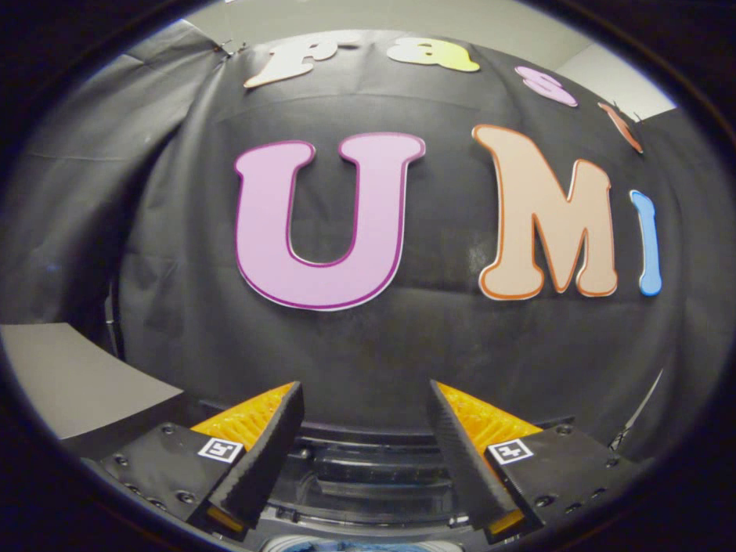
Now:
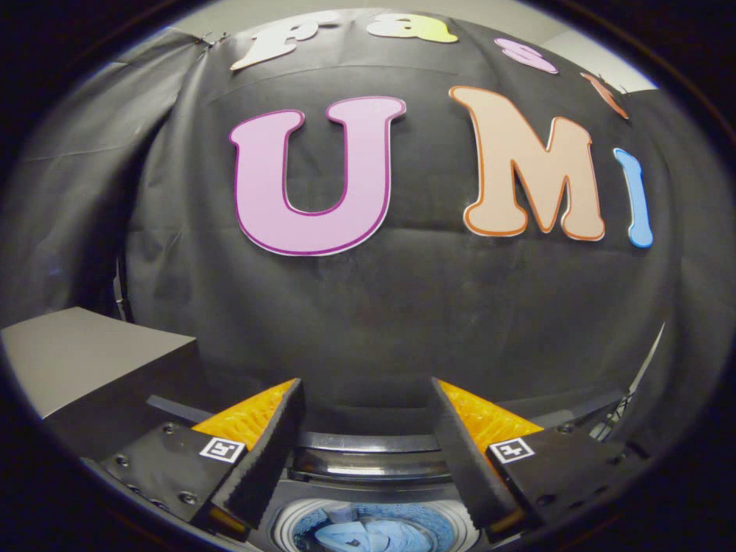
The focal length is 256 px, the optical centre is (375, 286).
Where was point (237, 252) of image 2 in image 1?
[234, 294]
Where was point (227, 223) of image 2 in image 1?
[225, 262]
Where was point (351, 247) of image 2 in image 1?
[356, 305]
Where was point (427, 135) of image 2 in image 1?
[444, 181]
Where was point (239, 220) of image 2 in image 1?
[238, 261]
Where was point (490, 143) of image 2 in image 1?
[512, 194]
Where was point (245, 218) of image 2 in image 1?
[244, 260]
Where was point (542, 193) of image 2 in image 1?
[561, 249]
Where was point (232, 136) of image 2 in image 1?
[238, 165]
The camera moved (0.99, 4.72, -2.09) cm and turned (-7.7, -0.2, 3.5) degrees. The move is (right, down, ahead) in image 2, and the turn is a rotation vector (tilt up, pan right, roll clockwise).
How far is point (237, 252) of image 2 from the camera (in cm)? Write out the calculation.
Match in image 1: (234, 294)
Lens distortion: too large to triangulate
Depth ≈ 40.6 cm
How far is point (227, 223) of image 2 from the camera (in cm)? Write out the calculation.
Match in image 1: (225, 262)
Lens distortion: too large to triangulate
Depth ≈ 39.6 cm
